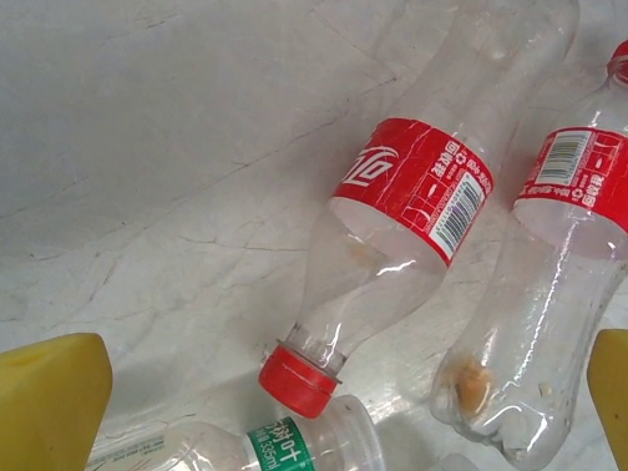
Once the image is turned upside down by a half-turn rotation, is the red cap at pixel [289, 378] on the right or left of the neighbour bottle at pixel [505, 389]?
Right
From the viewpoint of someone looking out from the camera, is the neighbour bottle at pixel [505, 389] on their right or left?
Right
